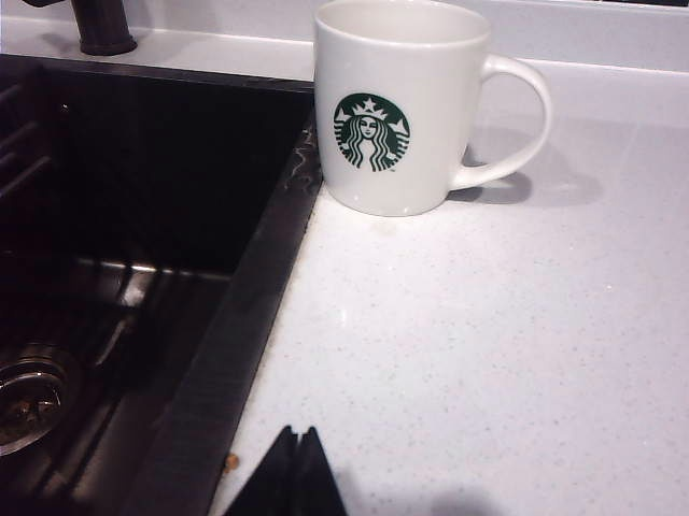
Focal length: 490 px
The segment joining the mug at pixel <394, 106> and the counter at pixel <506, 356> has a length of 120 mm.
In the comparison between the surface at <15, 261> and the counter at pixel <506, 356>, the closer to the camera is the counter at pixel <506, 356>.
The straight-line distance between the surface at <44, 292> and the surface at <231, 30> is 323 mm.
